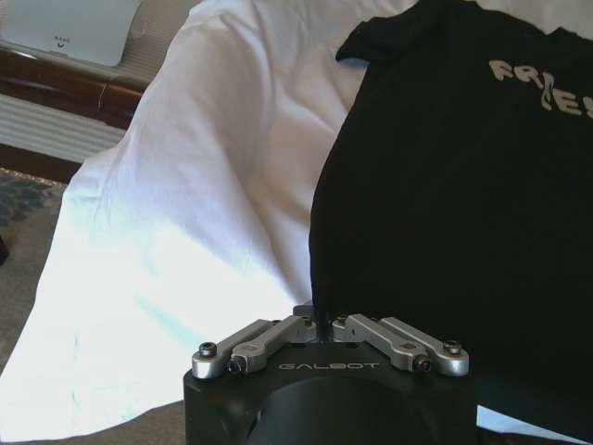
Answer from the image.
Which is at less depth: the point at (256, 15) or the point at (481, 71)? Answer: Should be the point at (256, 15).
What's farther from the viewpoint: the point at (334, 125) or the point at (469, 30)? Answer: The point at (469, 30), by depth.
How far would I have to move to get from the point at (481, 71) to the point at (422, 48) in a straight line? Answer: They're about 3.2 inches apart.
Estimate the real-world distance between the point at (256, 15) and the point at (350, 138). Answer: 7.1 inches or so.
